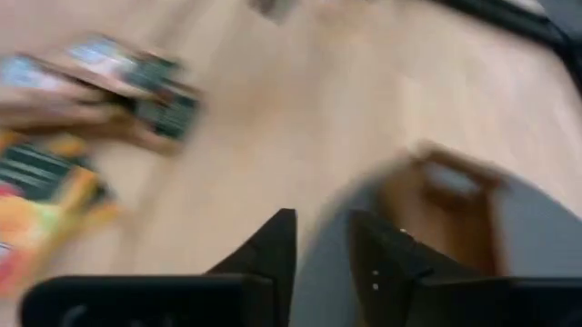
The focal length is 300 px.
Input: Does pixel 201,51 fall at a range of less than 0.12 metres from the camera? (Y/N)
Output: N.
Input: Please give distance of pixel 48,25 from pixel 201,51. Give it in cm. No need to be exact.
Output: It's about 12 centimetres.
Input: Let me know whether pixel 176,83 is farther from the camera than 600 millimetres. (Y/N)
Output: N.
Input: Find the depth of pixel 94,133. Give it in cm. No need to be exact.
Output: Its depth is about 20 centimetres.
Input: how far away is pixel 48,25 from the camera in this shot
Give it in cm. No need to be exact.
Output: The camera is 24 centimetres from pixel 48,25.
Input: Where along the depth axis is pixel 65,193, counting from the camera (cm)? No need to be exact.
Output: It's 17 centimetres away.
